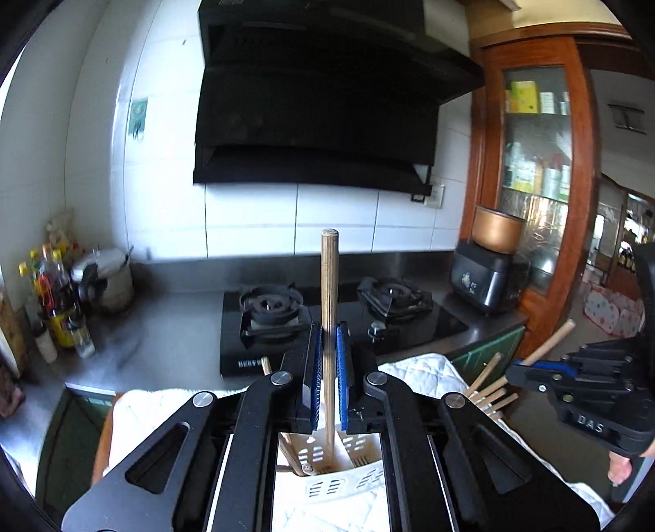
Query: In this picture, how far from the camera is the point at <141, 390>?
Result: ~0.355 meters.
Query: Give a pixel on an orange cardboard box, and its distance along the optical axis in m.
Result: I'd need a view that shows the orange cardboard box, and this one doesn't.
